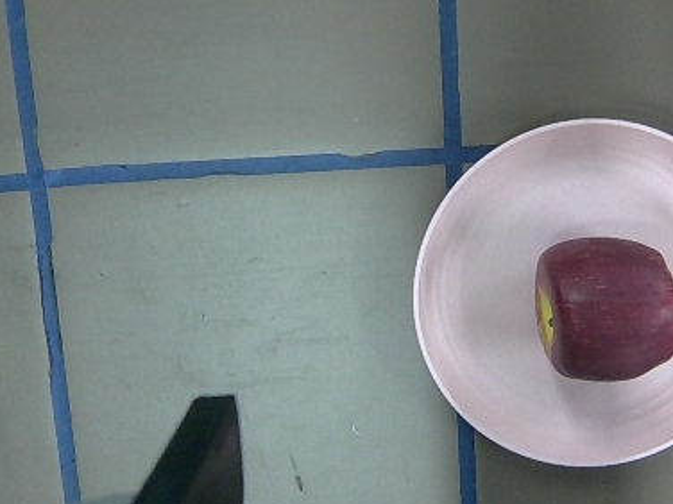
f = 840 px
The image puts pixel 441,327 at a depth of 47.9 centimeters.
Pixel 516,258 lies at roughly 47.4 centimeters from the camera.
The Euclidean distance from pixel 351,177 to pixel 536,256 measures 11.5 centimeters.
